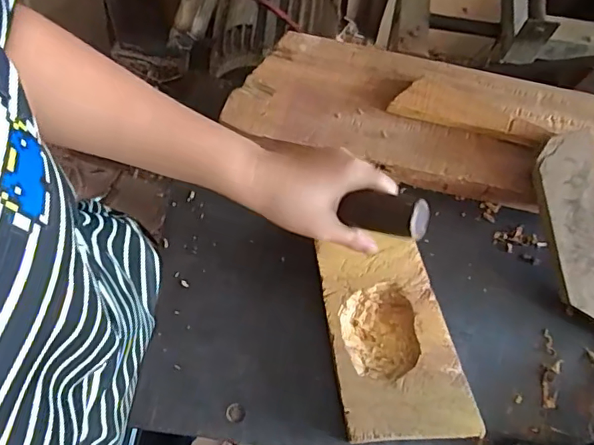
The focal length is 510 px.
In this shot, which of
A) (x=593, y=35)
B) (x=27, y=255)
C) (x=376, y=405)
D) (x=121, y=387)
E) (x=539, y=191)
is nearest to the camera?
(x=27, y=255)

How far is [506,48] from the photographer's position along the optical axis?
0.83 meters

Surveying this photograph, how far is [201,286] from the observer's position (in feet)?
1.74

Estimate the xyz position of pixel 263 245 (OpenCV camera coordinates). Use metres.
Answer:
(-0.036, 0.024, 0.544)

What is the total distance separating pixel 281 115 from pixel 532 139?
0.26 m

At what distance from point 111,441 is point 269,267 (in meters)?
0.23

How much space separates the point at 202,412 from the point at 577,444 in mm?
357

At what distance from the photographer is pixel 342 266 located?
514 mm

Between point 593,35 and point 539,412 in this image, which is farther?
point 593,35

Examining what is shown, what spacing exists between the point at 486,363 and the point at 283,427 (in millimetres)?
212

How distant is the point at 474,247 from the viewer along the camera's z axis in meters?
0.56

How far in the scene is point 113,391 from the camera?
1.211 feet

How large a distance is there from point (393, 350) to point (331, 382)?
6.8 cm

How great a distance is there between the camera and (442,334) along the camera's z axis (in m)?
0.50

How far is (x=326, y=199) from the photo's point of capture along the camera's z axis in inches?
16.18

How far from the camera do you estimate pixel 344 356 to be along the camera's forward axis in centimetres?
48.7

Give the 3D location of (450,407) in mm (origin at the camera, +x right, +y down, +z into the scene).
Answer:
(143, 173, 472)

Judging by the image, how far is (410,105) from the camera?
548mm

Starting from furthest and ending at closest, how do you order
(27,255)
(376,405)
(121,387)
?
(376,405)
(121,387)
(27,255)

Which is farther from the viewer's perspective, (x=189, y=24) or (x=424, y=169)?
(x=189, y=24)

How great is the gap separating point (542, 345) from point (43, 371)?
468 mm

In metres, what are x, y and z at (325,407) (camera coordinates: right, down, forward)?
(0.027, 0.178, 0.487)

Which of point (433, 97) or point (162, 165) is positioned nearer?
point (162, 165)
